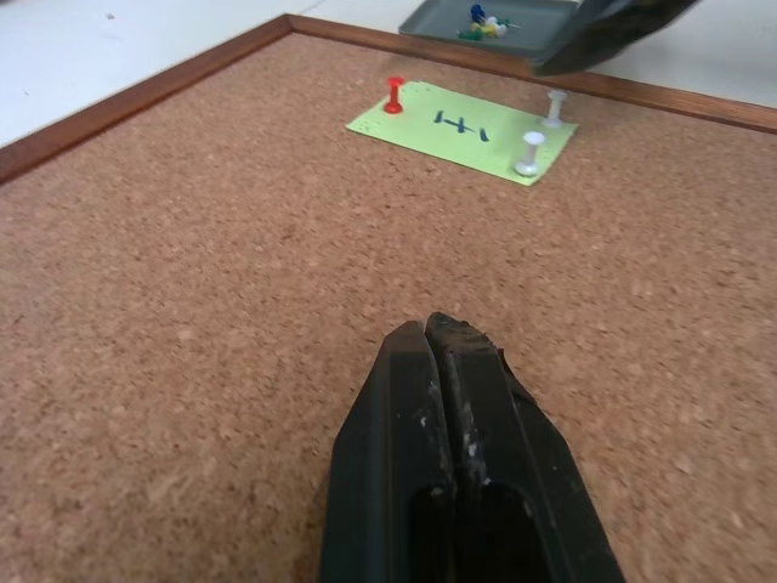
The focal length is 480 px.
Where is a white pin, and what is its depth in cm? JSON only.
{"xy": [527, 167], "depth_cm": 15.3}
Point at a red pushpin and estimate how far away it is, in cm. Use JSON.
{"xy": [392, 108], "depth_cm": 18.2}
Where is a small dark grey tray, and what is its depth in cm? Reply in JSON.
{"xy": [438, 18], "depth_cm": 27.0}
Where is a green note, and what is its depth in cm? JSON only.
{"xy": [474, 132], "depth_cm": 17.2}
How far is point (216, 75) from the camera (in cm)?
20.7
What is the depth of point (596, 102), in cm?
19.0
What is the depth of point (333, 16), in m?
0.286
